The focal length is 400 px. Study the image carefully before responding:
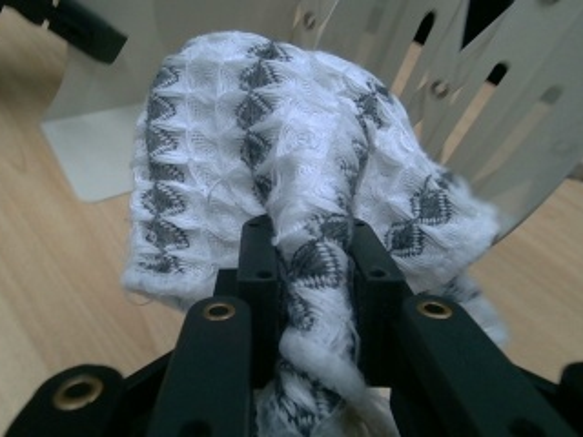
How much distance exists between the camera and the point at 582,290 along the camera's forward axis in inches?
10.77

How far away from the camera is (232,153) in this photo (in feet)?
0.350

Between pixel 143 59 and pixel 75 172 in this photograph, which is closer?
pixel 75 172

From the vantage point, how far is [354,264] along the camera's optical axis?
87mm

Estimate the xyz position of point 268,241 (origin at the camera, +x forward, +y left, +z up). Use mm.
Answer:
(90, 5, -5)

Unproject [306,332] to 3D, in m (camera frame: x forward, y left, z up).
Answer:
(0.078, -0.003, -0.022)

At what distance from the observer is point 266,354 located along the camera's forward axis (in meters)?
0.079

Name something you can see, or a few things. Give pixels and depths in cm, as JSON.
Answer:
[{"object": "cloth", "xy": [286, 173], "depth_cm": 9.4}]

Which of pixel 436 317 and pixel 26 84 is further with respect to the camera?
pixel 26 84

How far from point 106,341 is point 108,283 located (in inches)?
1.24

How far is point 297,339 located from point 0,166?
0.787 feet

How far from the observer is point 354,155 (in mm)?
97

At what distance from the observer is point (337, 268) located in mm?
84

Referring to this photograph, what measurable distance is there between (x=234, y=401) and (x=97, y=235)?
19.1 centimetres

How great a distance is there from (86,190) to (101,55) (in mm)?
88

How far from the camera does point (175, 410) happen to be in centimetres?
4.9

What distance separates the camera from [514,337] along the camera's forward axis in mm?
234

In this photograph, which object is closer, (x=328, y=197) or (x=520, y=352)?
(x=328, y=197)
